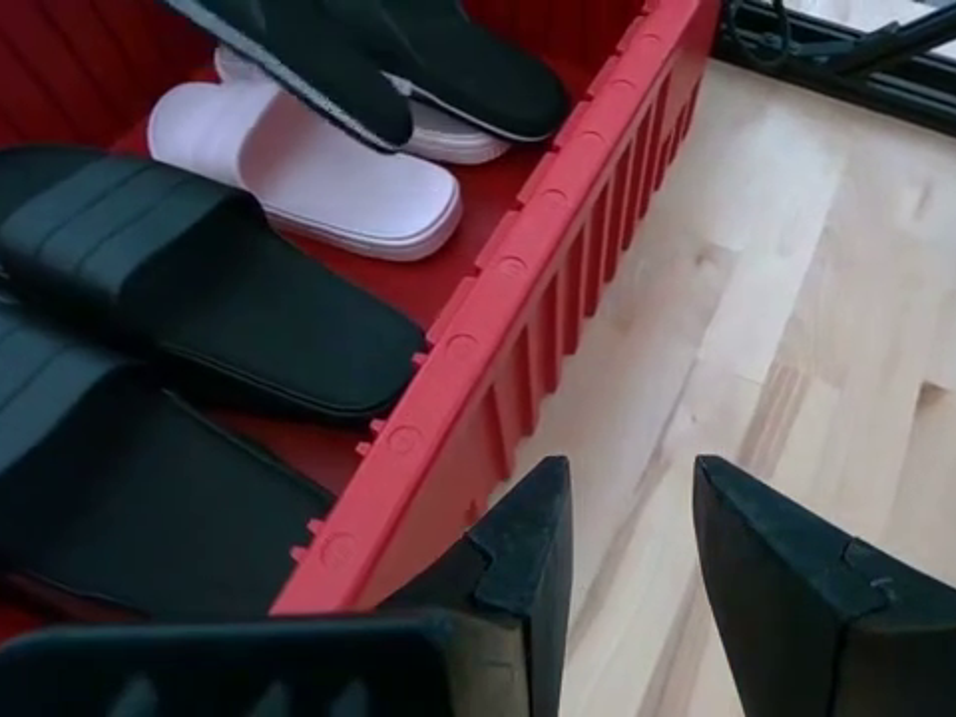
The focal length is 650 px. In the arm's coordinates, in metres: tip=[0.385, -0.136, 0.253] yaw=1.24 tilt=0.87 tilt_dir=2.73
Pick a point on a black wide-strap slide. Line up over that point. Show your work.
Black wide-strap slide: at (136, 247)
Going straight down, the gripper lands at: (544, 648)
Offset right in the picture: about -0.201 m
Offset up in the picture: about 0.157 m
Picture right, in the arm's axes = (cos(yaw), sin(yaw)) = (cos(1.24), sin(1.24)) = (0.325, 0.946)
Picture up, in the arm's axes = (-sin(yaw), cos(yaw)) = (-0.946, 0.325)
Move = offset right * picture right + offset up * picture up = -0.201 * (0.325, 0.946) + 0.157 * (-0.946, 0.325) = (-0.214, -0.139) m
Target = tip + move = (0.385, -0.136) + (-0.214, -0.139) = (0.171, -0.275) m
Length of the move = sqrt((-0.214)^2 + (-0.139)^2) = 0.255 m
Lined up before the move (within 0.02 m)? 0.255 >= 0.02, so no
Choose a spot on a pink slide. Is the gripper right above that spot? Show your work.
Pink slide: at (357, 198)
Going straight down, the gripper lands at: (544, 648)
Offset right in the picture: about -0.133 m
Offset up in the picture: about 0.270 m
Picture right, in the arm's axes = (cos(yaw), sin(yaw)) = (cos(1.24), sin(1.24)) = (0.325, 0.946)
Picture up, in the arm's axes = (-sin(yaw), cos(yaw)) = (-0.946, 0.325)
Move = offset right * picture right + offset up * picture up = -0.133 * (0.325, 0.946) + 0.270 * (-0.946, 0.325) = (-0.299, -0.038) m
Target = tip + move = (0.385, -0.136) + (-0.299, -0.038) = (0.086, -0.174) m
Length of the move = sqrt((-0.299)^2 + (-0.038)^2) = 0.301 m
Lined up (within 0.02 m)? 0.301 >= 0.02, so no
